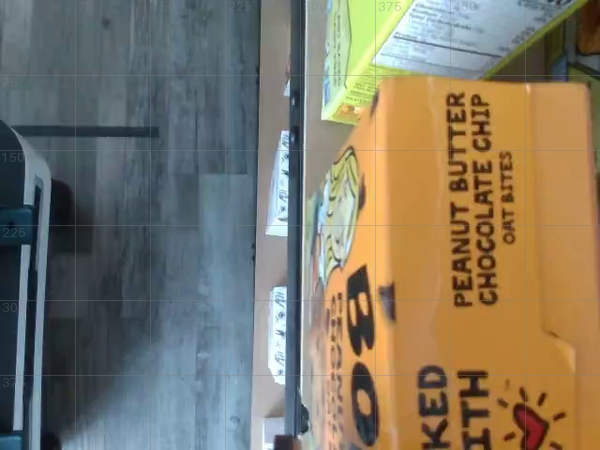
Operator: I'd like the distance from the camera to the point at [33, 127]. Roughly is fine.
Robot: I'd say 97 cm.
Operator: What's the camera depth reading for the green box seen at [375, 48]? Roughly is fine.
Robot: That's 20 cm.
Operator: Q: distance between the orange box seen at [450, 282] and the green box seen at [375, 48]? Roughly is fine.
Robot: I get 11 cm.
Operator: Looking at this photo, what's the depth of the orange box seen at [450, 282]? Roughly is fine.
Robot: It's about 12 cm away.
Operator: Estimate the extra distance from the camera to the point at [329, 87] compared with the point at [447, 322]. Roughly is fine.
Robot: The point at [329, 87] sits 14 cm further back.
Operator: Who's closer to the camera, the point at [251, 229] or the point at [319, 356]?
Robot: The point at [319, 356] is closest.
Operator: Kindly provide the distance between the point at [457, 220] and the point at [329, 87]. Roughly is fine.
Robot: About 15 cm.
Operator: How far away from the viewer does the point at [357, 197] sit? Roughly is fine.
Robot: 14 cm.
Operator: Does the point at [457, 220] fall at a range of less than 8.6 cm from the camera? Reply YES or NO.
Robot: NO.
